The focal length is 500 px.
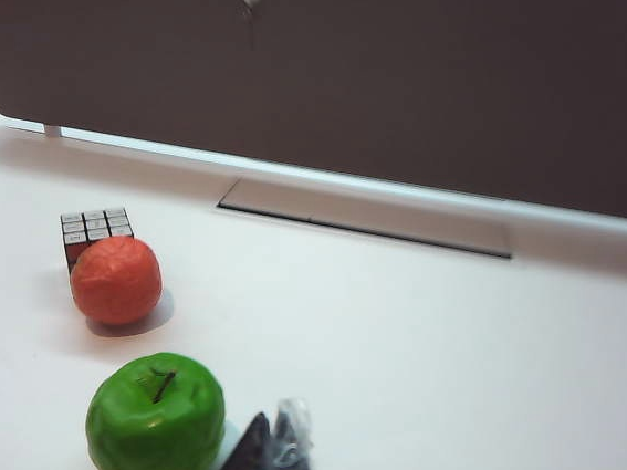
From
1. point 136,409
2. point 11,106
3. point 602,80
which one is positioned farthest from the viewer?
point 11,106

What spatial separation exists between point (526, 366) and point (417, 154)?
13.28 inches

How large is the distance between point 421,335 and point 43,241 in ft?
1.33

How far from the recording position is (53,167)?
0.70 meters

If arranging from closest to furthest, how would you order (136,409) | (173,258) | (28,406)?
(136,409) < (28,406) < (173,258)

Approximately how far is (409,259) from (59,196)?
440 mm

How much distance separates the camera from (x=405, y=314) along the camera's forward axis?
1.622ft

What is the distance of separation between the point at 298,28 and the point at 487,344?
1.448 feet

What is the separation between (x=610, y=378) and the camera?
17.46 inches

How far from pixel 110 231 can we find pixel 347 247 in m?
0.26

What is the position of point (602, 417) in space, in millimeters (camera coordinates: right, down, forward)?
(232, 146, 404)

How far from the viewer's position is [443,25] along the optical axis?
23.75 inches

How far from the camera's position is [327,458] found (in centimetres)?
34.9

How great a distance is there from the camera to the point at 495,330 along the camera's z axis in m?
0.49

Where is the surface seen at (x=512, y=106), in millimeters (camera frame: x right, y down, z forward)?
(253, -163, 635)

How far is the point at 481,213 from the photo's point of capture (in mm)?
708

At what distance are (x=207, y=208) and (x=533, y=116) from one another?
432mm

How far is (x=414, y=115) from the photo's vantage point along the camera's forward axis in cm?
66.5

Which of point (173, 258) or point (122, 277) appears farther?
point (173, 258)

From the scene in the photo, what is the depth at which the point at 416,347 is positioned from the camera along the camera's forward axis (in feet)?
1.49

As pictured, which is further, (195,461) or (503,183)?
(503,183)

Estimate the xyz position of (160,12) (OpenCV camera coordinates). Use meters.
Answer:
(-0.200, -0.292, 0.661)

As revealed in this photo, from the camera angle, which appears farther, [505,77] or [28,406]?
[505,77]
